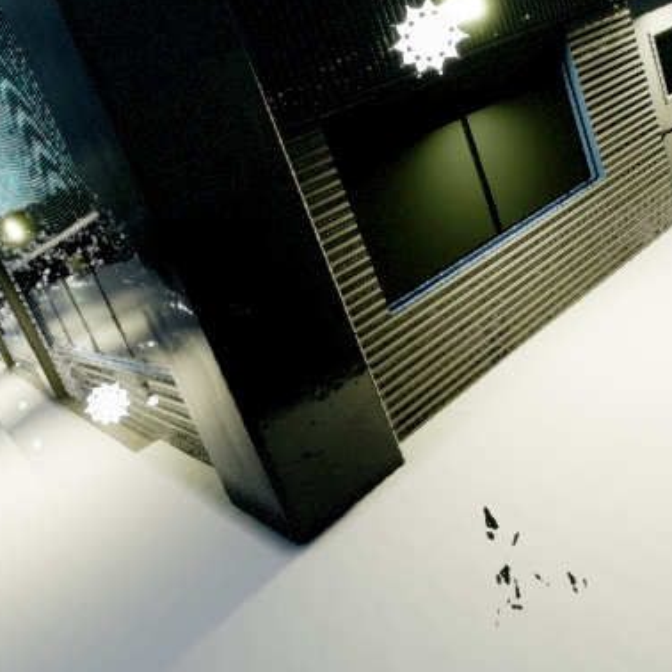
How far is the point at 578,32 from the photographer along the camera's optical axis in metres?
5.67

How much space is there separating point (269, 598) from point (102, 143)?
2748 millimetres

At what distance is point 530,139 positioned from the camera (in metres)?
5.46

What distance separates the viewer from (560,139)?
574 centimetres

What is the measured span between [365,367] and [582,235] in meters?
3.02

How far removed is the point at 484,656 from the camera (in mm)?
2573

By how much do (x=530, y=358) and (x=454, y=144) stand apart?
185 centimetres

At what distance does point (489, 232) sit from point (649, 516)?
2.75m

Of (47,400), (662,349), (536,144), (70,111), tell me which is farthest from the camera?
(47,400)

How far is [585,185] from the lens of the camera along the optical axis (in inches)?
231

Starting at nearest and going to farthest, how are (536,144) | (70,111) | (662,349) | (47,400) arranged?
(70,111) → (662,349) → (536,144) → (47,400)

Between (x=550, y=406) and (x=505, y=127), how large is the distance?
256cm

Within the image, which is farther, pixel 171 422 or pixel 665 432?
pixel 171 422

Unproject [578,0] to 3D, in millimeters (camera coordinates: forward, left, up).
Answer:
(5669, -2249, 3192)

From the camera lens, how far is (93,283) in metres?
5.77

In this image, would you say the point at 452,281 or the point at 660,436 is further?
the point at 452,281

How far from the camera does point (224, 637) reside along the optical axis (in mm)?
3087

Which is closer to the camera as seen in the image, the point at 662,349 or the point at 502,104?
the point at 662,349

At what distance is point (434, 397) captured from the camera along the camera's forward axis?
458 centimetres

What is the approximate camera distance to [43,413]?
31.7 feet

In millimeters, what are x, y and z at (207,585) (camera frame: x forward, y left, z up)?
(3533, 817, -1542)

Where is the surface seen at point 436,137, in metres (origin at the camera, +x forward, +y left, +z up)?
(4.73, -0.78, 1.62)

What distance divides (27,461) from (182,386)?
16.3 feet
